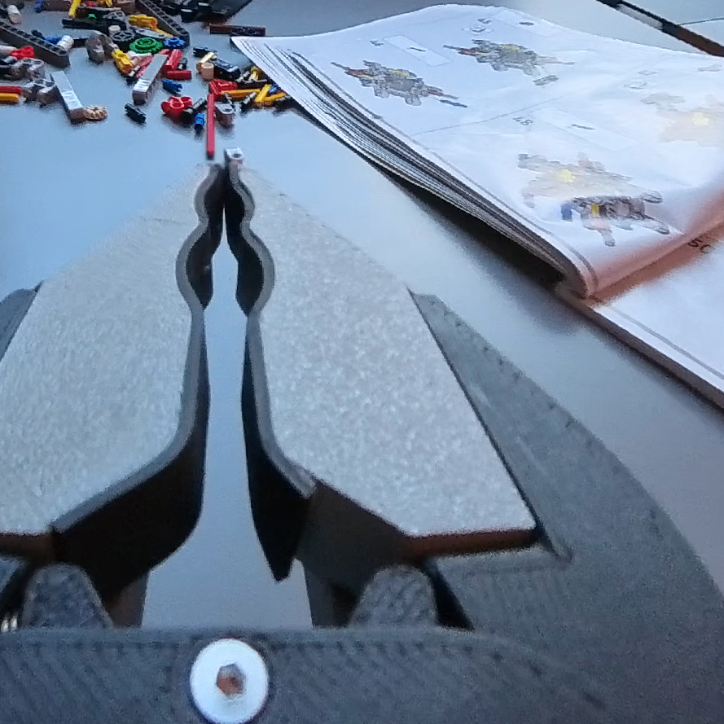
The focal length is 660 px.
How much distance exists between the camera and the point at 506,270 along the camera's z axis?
0.935ft

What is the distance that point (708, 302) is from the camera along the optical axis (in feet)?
0.915

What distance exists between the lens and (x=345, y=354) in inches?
3.49

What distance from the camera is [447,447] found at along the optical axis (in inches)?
3.15

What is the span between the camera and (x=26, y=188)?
279 millimetres

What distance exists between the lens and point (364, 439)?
7.9 cm

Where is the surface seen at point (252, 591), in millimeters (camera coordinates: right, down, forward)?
(-31, 58, 185)

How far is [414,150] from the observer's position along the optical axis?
31.5cm

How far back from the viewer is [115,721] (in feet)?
0.167

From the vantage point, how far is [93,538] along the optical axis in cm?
6.6
